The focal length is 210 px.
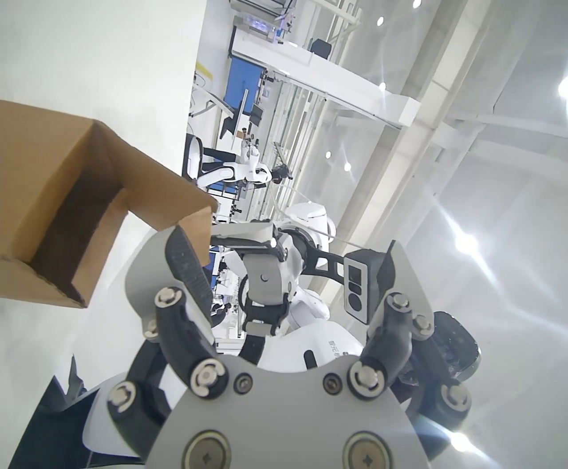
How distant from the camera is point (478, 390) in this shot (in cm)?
338.4

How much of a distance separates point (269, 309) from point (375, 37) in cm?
638.1

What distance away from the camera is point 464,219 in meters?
3.85

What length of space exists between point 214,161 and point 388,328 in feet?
11.12

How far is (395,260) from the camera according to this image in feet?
0.34

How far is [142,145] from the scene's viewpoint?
35.0cm

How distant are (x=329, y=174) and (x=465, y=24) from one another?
400.7 cm

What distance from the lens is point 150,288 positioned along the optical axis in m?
0.08

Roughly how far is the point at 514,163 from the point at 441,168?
1.22 meters

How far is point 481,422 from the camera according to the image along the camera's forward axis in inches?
125.28

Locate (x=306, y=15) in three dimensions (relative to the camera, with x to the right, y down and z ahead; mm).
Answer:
(358, -4832, 4389)

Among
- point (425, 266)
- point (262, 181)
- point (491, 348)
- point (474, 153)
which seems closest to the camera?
point (262, 181)

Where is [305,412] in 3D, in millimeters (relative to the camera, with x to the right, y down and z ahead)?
(4, 44, 50)

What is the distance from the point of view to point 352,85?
13.246 ft

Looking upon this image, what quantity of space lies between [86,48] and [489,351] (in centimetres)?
523.0

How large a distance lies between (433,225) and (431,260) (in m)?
0.72

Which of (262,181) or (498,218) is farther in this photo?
(498,218)

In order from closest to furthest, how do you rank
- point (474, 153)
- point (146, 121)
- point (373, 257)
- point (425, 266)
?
point (373, 257)
point (146, 121)
point (474, 153)
point (425, 266)

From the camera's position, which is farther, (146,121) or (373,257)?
(146,121)

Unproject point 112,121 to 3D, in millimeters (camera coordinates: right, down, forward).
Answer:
(-221, -141, 250)

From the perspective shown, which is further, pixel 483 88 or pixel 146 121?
pixel 483 88

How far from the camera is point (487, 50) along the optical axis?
330.6 centimetres

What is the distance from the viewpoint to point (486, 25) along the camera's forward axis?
10.335 feet
